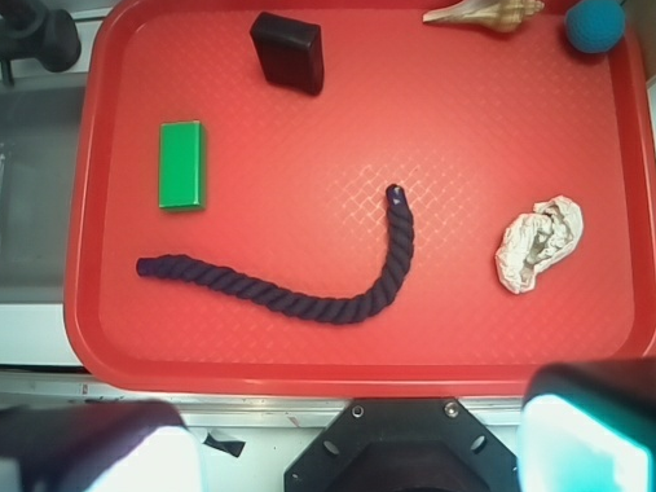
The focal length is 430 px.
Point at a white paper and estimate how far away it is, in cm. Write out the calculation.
Location: (538, 242)
Opposite edges: (516, 219), (556, 262)
Size in pixels = sqrt((556 - 516)^2 + (262 - 219)^2) = 59 px
Actual size ≈ 3.9 cm
Distance = focal length * actual size / size in pixels = 430 * 3.9 / 59 = 28.4 cm
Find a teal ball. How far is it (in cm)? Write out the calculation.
Location: (594, 25)
Opposite edges: (564, 25), (625, 25)
Size in pixels = 625 - 564 = 61 px
Actual size ≈ 4.5 cm
Distance = focal length * actual size / size in pixels = 430 * 4.5 / 61 = 31.7 cm
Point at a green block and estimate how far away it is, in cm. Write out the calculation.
Location: (180, 165)
Opposite edges: (181, 122), (181, 210)
Size in pixels = 210 - 122 = 88 px
Actual size ≈ 6.1 cm
Distance = focal length * actual size / size in pixels = 430 * 6.1 / 88 = 29.8 cm
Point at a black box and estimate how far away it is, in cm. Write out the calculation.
Location: (286, 52)
Opposite edges: (254, 45), (322, 62)
Size in pixels = sqrt((322 - 254)^2 + (62 - 45)^2) = 70 px
Actual size ≈ 4.5 cm
Distance = focal length * actual size / size in pixels = 430 * 4.5 / 70 = 27.6 cm
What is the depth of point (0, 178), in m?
0.299
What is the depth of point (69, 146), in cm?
30.2
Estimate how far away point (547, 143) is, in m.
0.305
